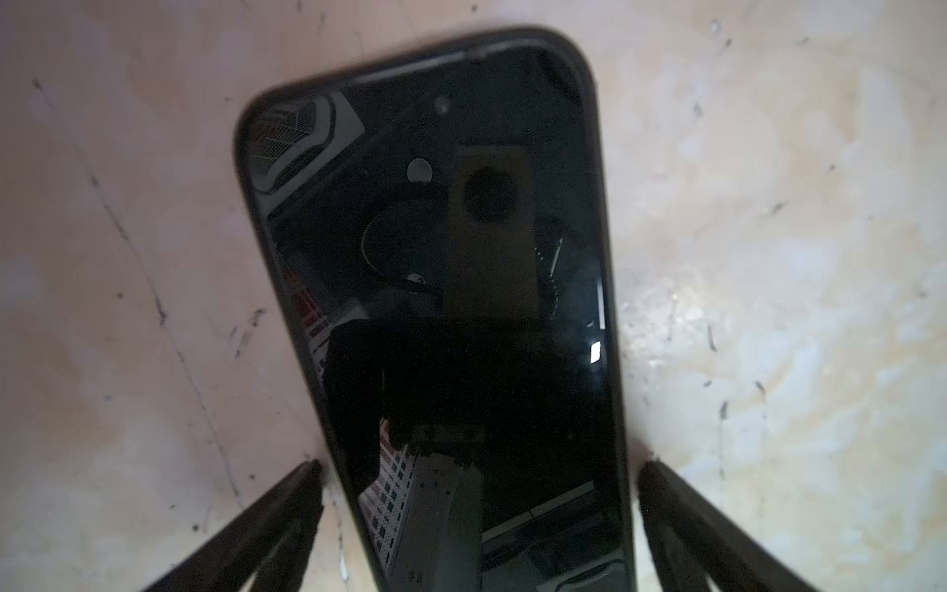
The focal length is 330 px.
Estimate the sideways and vertical offset of the phone case at <421, 55> from the gripper's line of sight. Answer: Left: 11 millimeters / up: 98 millimeters
quick one: wrist camera frame, up or down for the fingers to point at the black phone at <461, 255> Answer: Up
Along the gripper's forward direction, how far do the fingertips have left to the phone case at <421, 55>? Answer: 25 millimeters
How far in the gripper's pointing direction does the black phone at <461, 255> lie beyond the fingertips? Answer: 17 millimeters
